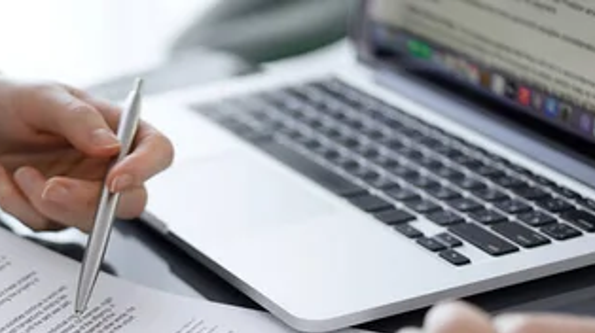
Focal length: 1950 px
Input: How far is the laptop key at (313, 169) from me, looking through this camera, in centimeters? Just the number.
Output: 103
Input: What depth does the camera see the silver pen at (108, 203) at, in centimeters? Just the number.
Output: 94
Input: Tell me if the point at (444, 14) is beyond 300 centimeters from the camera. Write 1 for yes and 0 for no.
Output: 0
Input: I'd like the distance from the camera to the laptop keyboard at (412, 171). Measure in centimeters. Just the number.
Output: 102
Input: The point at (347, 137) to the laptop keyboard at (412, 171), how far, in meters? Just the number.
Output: 0.06
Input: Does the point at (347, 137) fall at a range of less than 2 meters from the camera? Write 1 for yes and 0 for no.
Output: 1
